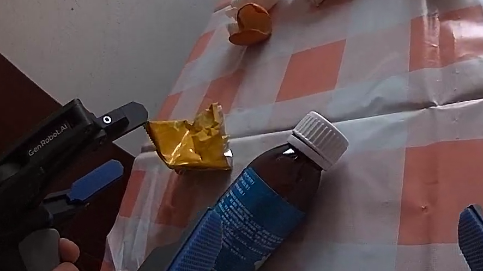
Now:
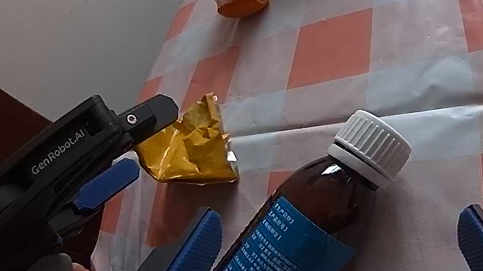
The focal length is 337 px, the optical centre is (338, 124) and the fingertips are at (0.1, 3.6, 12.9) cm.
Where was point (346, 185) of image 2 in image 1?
[296, 164]
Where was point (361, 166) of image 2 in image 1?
[309, 151]
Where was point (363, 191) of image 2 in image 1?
[309, 170]
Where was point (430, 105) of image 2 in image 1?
[374, 113]
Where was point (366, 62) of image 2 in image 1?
[334, 81]
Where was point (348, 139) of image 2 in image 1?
[302, 131]
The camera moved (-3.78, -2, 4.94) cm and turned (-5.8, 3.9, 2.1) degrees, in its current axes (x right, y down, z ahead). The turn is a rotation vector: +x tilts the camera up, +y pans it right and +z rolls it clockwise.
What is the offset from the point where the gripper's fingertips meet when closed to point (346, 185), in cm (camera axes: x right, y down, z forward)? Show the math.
Same point in image 1: (296, 164)
Lens distortion: small
With the camera's turn undone = (296, 164) rotated by (5.8, -3.9, -2.1) degrees = (274, 132)
Shift in x = 274 - 346 = -72 px
Pixels from centre = 274 - 338 = -64 px
Depth = (focal length · move right - pixels from centre · move ahead) / shift = (337 · (-3.78) - (-64) · 4.94) / (-72) = (-1273.86 - (-316.16)) / (-72) = -957.7 / (-72) = 13.3 cm
Right of the camera = (x - centre x) · depth / focal length = (346 - 338) · 13.3 / 337 = 0.3 cm
Down from the camera = (y - centre y) · depth / focal length = (185 - 124) · 13.3 / 337 = 2.4 cm
From the fingertips = (right, down, depth) - fingertips = (0.3, 2.4, 13.3) - (0.1, 3.6, 12.9) = (0.2, -1.2, 0.4) cm
Between the fingers? maybe
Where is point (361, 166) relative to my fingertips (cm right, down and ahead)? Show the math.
Same point in image 1: (309, 151)
Lens distortion: small
With the camera's turn undone = (309, 151) rotated by (5.8, -3.9, -2.1) degrees = (286, 118)
Shift in x = 286 - 361 = -75 px
Pixels from centre = 286 - 338 = -52 px
Depth = (focal length · move right - pixels from centre · move ahead) / shift = (337 · (-3.78) - (-52) · 4.94) / (-75) = (-1273.86 - (-256.88)) / (-75) = -1016.98 / (-75) = 13.6 cm
Right of the camera = (x - centre x) · depth / focal length = (361 - 338) · 13.6 / 337 = 0.9 cm
Down from the camera = (y - centre y) · depth / focal length = (166 - 124) · 13.6 / 337 = 1.7 cm
From the fingertips = (right, down, depth) - fingertips = (0.9, 1.7, 13.6) - (0.1, 3.6, 12.9) = (0.8, -1.9, 0.7) cm
Between the fingers? maybe
